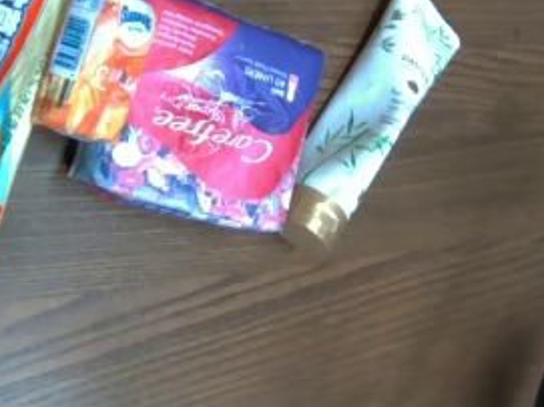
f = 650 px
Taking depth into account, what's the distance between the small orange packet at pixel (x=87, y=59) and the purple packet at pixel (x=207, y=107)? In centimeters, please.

8.4cm

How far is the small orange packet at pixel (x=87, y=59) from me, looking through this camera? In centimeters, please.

30.0cm

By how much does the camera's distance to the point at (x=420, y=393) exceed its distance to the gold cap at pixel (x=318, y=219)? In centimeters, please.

12.9cm

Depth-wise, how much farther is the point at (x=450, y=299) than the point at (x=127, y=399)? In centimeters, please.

13.9cm

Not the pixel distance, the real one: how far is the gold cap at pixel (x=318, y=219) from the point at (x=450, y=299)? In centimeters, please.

19.0cm

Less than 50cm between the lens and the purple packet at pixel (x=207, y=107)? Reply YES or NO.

YES

